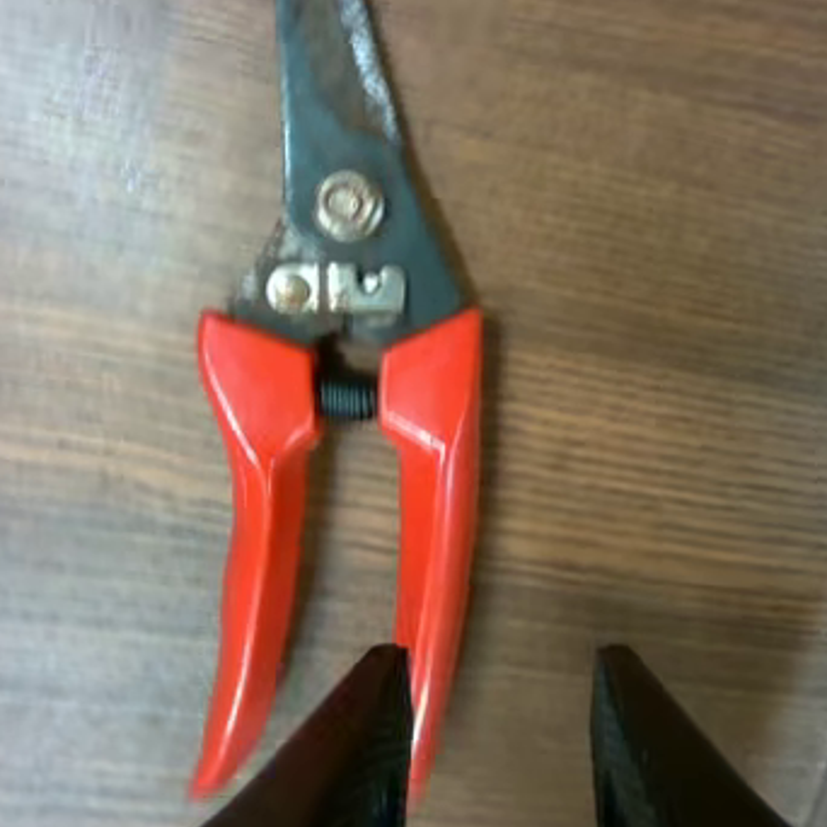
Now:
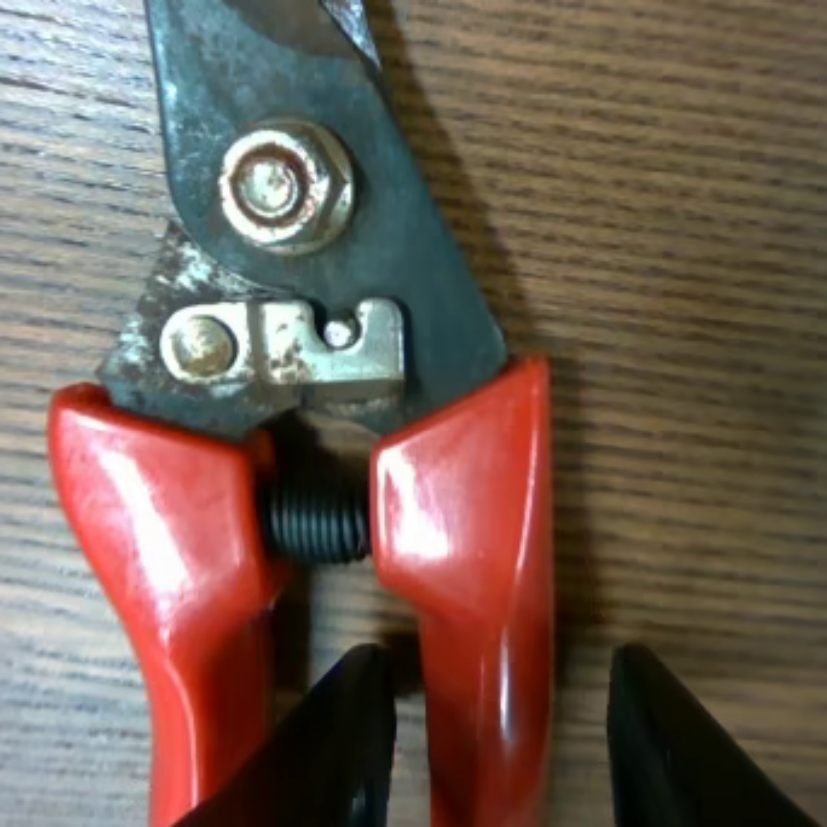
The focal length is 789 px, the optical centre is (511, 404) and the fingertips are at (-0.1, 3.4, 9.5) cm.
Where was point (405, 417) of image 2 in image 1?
[400, 334]
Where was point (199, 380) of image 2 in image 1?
[285, 311]
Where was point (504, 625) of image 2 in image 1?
[450, 459]
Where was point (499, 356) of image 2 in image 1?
[455, 304]
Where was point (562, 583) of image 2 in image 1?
[484, 455]
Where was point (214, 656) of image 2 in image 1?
[282, 466]
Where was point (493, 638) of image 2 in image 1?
[444, 467]
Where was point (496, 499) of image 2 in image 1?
[450, 385]
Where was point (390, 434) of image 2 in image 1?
[391, 344]
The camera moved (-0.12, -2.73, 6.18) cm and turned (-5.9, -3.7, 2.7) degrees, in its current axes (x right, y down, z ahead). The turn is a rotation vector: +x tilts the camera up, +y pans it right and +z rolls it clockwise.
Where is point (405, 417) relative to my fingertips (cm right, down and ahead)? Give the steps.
Match in image 1: (400, 334)
Lens distortion: small
Corrected for the turn = (400, 334) rotated by (5.9, 3.7, -2.7) degrees = (445, 256)
Disparity in y = 256 - 417 = -161 px
Pixels from centre = 256 - 404 = -148 px
Depth = (focal length · move down - pixels from centre · move ahead) / disparity = (789 · (-2.73) - (-148) · 6.18) / (-161) = (-2153.97 - (-914.64)) / (-161) = -1239.33 / (-161) = 7.7 cm
Right of the camera = (x - centre x) · depth / focal length = (405 - 511) · 7.7 / 789 = -1.0 cm
Down from the camera = (y - centre y) · depth / focal length = (417 - 404) · 7.7 / 789 = 0.1 cm
From the fingertips = (right, down, depth) - fingertips = (-1.0, 0.1, 7.7) - (-0.1, 3.4, 9.5) = (-0.9, -3.3, -1.8) cm
Would the fingertips close on that exact spot? no
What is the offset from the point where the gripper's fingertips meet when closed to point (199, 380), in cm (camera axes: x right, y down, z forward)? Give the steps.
Match in image 1: (285, 311)
Lens distortion: small
Corrected for the turn = (285, 311) rotated by (5.9, 3.7, -2.7) degrees = (330, 239)
Disparity in y = 239 - 380 = -141 px
Pixels from centre = 239 - 404 = -165 px
Depth = (focal length · move down - pixels from centre · move ahead) / disparity = (789 · (-2.73) - (-165) · 6.18) / (-141) = (-2153.97 - (-1019.7)) / (-141) = -1134.27 / (-141) = 8.0 cm
Right of the camera = (x - centre x) · depth / focal length = (199 - 511) · 8.0 / 789 = -3.2 cm
Down from the camera = (y - centre y) · depth / focal length = (380 - 404) · 8.0 / 789 = -0.2 cm
From the fingertips = (right, down, depth) - fingertips = (-3.2, -0.2, 8.0) - (-0.1, 3.4, 9.5) = (-3.1, -3.6, -1.5) cm
Would the fingertips close on that exact spot? no
